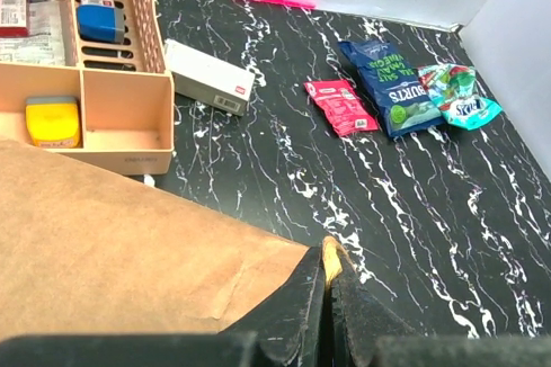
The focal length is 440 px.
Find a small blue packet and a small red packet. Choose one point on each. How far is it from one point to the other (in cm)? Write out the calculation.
Small blue packet: pixel (390, 79), depth ≈ 72.6 cm
Small red packet: pixel (335, 96), depth ≈ 68.2 cm
Difference across the image ≈ 9.9 cm
Depth difference = 72.6 - 68.2 = 4.4 cm
Total distance = √(difference across the image² + depth difference²) = √(9.9² + 4.4²) = 10.8 cm
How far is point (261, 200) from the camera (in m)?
0.527
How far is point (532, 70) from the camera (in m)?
0.901
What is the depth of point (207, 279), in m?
0.212
